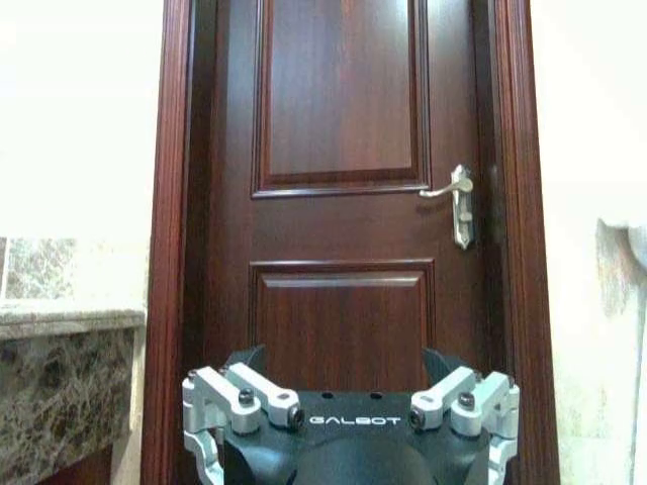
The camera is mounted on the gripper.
> Does the point at (297, 250) fall at a range of less than 60 cm from the camera?
A) No
B) Yes
A
> Based on this photo, what's the distance between the point at (477, 259) and the point at (359, 44)?
A) 88.0 cm
B) 50.0 cm
C) 16.2 cm
D) 28.4 cm
B
> What's the depth to the point at (475, 433)?
A) 12.6 cm
B) 18.8 cm
A
> If I'm looking through this camera, how far away is the point at (182, 108)?
A) 116.1 cm
B) 51.3 cm
C) 174.7 cm
D) 77.2 cm
D
> How far from the point at (382, 348) is the point at (113, 297)?
A) 63.3 cm
B) 105.3 cm
A
> Would you say the point at (477, 259) lies more than 32 cm from where the camera is?
A) No
B) Yes
B
> Report the depth value at the point at (113, 297).
A) 21.7 cm
B) 140.7 cm
C) 40.5 cm
D) 75.4 cm
D
> How far apart, point to point, are the point at (297, 250) and the point at (182, 108)?
A) 81.7 cm
B) 37.2 cm
C) 394.7 cm
D) 179.6 cm
B
